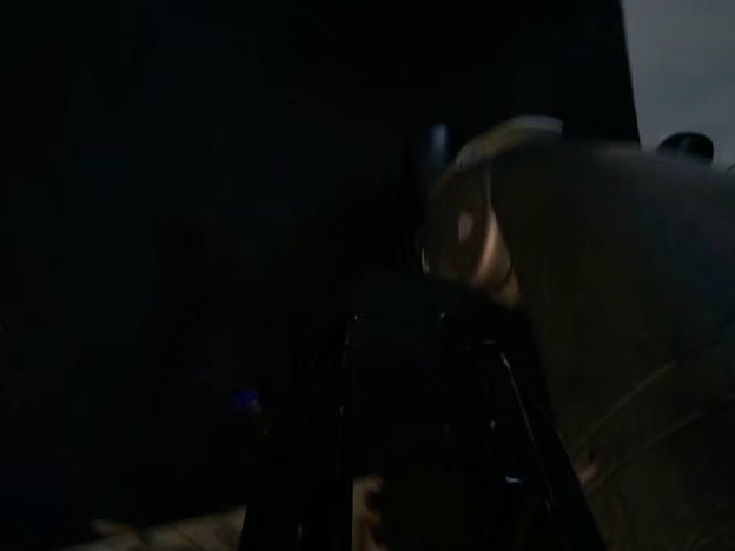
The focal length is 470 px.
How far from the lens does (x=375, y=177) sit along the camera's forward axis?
0.602 metres

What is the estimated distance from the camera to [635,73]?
1.910 feet

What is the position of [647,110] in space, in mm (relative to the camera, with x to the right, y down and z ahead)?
(359, -212, 602)

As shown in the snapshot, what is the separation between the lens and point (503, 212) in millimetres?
218

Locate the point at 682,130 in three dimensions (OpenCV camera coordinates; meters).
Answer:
(0.413, -0.191, 0.615)

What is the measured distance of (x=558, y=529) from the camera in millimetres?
61

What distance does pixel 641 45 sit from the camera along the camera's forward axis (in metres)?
0.568

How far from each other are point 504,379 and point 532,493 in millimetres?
20

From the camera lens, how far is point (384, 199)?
61.1cm

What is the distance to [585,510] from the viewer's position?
63 mm

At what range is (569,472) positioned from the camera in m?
0.067

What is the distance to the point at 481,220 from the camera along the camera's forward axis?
0.245 m

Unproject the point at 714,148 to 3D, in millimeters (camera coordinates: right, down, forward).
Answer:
(463, -169, 626)
